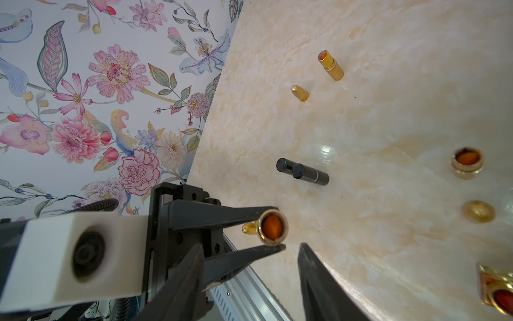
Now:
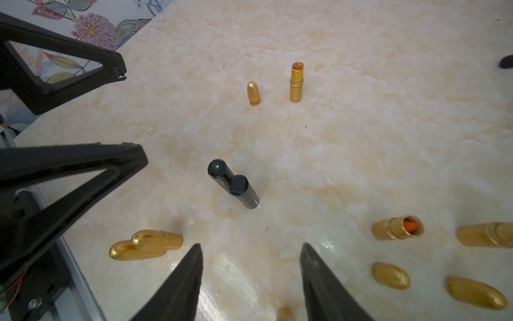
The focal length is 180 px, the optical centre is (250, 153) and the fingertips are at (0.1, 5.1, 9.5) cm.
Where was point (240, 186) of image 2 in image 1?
[297, 171]
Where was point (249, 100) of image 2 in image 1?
[299, 99]
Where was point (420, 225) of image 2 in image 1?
[478, 152]
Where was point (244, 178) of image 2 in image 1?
[300, 165]
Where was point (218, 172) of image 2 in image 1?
[282, 167]
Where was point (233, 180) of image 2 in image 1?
[293, 168]
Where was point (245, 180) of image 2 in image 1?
[302, 166]
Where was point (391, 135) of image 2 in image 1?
[461, 58]
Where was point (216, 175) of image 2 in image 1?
[281, 169]
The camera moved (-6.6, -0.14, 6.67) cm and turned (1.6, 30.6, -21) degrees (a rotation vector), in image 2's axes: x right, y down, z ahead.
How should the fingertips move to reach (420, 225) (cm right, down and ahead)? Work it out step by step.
In image 1: (478, 152)
Lens distortion: small
Without the rotation = (478, 152) rotated by (-1.6, -30.6, 21) degrees = (312, 198)
Parallax in x = 312 - 420 = -108 px
Pixels from centre = 312 - 250 = 62 px
Depth = (focal length × move right - pixels from centre × move ahead) / parallax = (180 × (-6.6) - 62 × 6.67) / (-108) = (-1188 - 413.54) / (-108) = -1601.54 / (-108) = 14.8 cm
Right of the camera ≈ 14.0 cm
Down from the camera ≈ 5.5 cm
Offset = (right, down, depth) - fingertips = (14.0, 5.5, 14.8) - (0.1, 5.1, 9.5) = (13.9, 0.4, 5.3) cm
If I closed now, would that point be between the fingertips? no
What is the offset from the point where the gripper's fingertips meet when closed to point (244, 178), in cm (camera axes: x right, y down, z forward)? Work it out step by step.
In image 1: (300, 165)
Lens distortion: small
Without the rotation = (300, 165) rotated by (-1.6, -30.6, 21) degrees = (195, 169)
Parallax in x = 195 - 244 = -49 px
Pixels from centre = 195 - 250 = -55 px
Depth = (focal length × move right - pixels from centre × move ahead) / parallax = (180 × (-6.6) - (-55) × 6.67) / (-49) = (-1188 - (-366.85)) / (-49) = -821.15 / (-49) = 16.8 cm
Right of the camera = (x - centre x) × depth / focal length = (244 - 250) × 16.8 / 180 = -0.6 cm
Down from the camera = (y - centre y) × depth / focal length = (178 - 153) × 16.8 / 180 = 2.3 cm
Offset = (right, down, depth) - fingertips = (-0.6, 2.3, 16.8) - (0.1, 5.1, 9.5) = (-0.7, -2.8, 7.3) cm
If I closed now, would that point be between the fingertips? no
